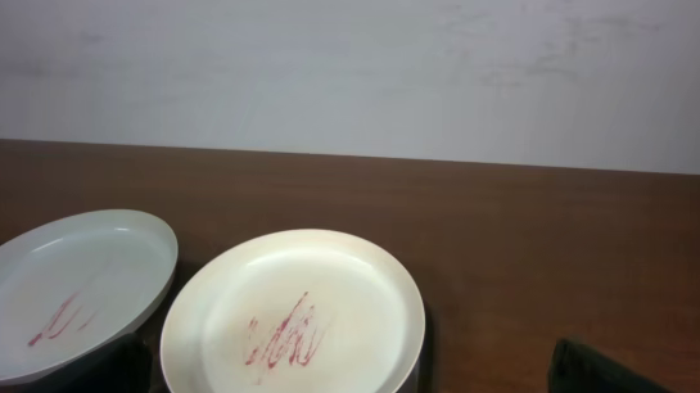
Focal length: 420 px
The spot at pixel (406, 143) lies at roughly 24.5 in from the camera.
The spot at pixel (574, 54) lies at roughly 20.6 in from the camera.
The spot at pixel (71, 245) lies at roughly 15.9 in from the camera.
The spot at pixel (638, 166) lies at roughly 22.5 in from the camera.
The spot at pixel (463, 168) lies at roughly 23.4 in from the camera.
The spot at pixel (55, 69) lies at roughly 26.3 in from the camera.
